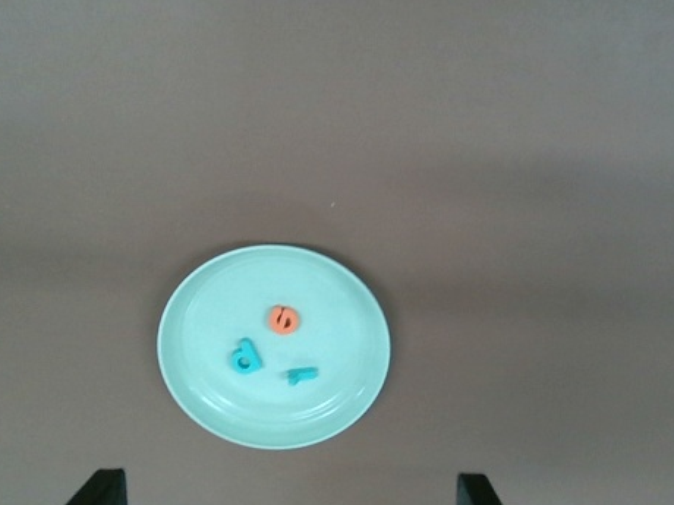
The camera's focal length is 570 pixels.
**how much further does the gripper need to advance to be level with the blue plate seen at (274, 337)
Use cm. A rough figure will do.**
34

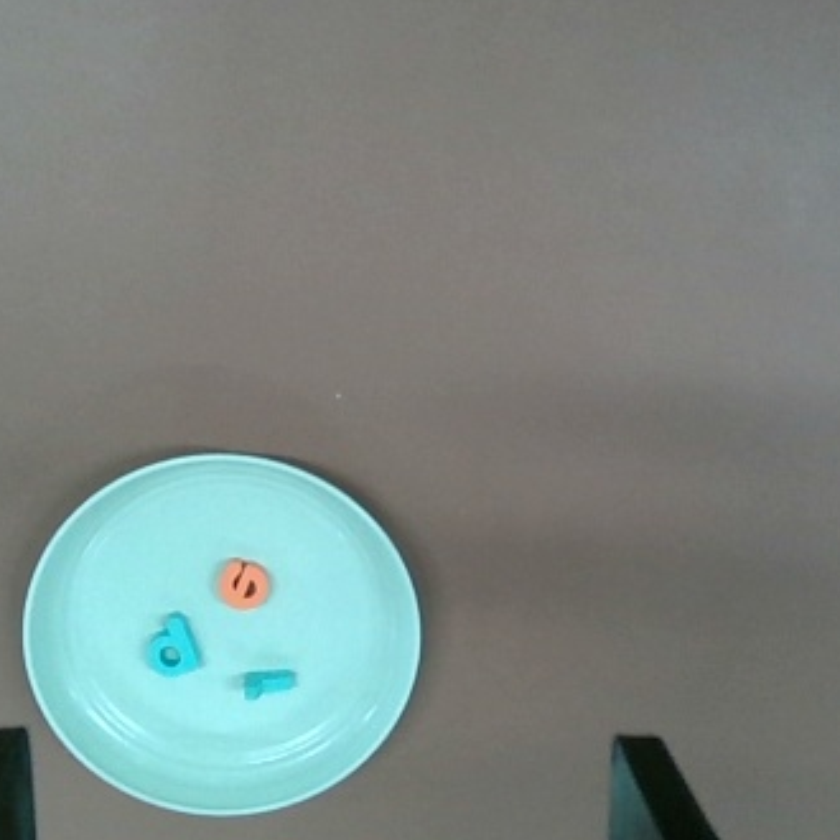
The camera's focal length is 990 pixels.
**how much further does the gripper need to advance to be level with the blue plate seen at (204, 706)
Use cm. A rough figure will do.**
35

